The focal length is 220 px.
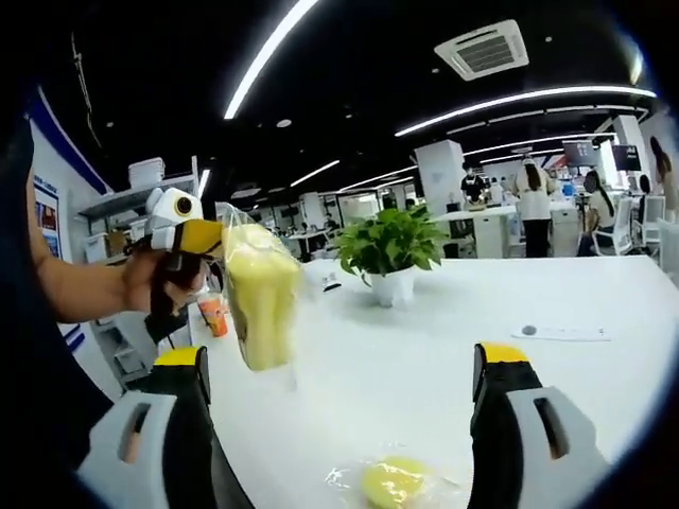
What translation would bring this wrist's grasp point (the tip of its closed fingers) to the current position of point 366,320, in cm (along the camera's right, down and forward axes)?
(6.8, 16.3, 54.2)

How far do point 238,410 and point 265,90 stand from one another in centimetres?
315.8

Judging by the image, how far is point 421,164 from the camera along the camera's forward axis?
5.452 m

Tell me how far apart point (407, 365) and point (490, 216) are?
292.9 centimetres

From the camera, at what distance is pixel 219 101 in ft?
6.817

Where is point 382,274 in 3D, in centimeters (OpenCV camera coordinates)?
(12.6, 7.2, 67.3)

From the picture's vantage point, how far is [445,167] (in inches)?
197.51

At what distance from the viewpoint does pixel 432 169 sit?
5264 millimetres

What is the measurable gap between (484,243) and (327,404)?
3133 mm

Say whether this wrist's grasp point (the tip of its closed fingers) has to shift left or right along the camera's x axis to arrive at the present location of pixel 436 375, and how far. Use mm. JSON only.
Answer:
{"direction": "right", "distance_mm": 175}

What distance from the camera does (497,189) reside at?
13.937 feet

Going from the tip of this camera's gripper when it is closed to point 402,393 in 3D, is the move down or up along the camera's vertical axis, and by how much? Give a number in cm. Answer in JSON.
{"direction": "down", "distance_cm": 20.8}

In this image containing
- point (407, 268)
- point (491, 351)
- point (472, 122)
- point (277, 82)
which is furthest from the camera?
point (472, 122)

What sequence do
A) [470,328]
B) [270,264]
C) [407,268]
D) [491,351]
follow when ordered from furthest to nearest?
[407,268] > [470,328] > [270,264] > [491,351]

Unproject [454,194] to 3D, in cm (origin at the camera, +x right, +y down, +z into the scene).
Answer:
(285.3, -141.1, 498.8)

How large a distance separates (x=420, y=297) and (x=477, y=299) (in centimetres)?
20.5

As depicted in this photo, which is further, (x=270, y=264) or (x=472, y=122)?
(x=472, y=122)

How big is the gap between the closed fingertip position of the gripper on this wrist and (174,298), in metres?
0.224

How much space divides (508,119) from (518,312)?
5.306 metres

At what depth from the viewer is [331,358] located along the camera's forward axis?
0.505 meters

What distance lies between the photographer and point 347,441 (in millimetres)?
255

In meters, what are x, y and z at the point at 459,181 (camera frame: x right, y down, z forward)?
(2.984, -1.730, 4.867)

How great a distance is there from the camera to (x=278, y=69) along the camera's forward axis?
1879mm

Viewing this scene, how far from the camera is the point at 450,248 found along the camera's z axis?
11.766 ft

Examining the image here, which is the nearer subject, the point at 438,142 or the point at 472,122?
the point at 472,122

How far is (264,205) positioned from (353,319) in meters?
6.014
